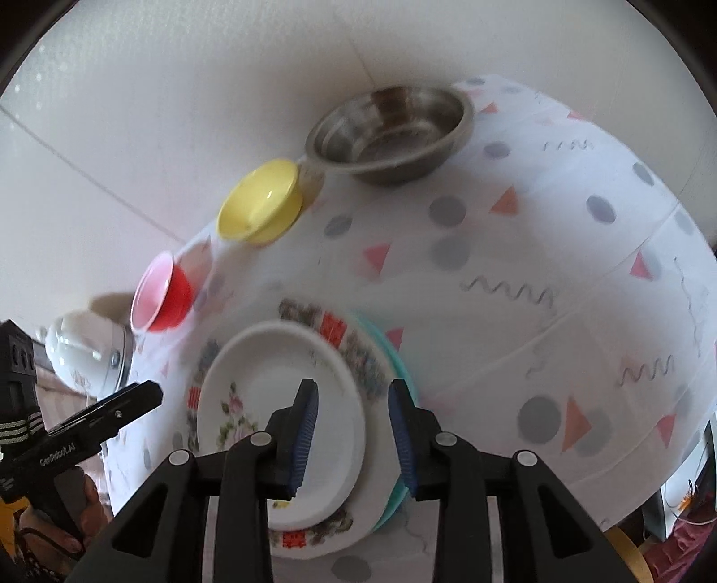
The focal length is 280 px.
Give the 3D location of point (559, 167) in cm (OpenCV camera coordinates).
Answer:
(19.7, -14.0, 18.0)

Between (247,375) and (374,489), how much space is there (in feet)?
0.453

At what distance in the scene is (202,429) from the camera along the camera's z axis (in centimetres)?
19.5

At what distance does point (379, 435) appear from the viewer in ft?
0.477

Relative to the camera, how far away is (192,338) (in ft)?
0.951

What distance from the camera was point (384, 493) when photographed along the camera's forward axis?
0.421 ft

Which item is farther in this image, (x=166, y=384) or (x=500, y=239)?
(x=166, y=384)

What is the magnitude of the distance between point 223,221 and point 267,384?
20.4 centimetres

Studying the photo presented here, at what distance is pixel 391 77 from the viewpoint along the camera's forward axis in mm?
286

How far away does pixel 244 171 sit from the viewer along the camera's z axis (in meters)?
0.340

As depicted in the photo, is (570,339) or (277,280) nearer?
(570,339)

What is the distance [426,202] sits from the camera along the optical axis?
22.5cm

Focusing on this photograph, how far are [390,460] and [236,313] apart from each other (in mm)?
165

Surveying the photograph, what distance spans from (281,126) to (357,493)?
0.411 m

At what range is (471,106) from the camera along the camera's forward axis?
0.184m

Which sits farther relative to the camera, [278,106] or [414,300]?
[278,106]

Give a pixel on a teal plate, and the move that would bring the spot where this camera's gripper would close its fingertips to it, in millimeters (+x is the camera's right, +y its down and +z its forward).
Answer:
[395,359], offset (25, -9, 36)

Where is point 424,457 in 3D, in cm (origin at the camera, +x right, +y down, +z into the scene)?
(2.1, 4.2, 7.1)
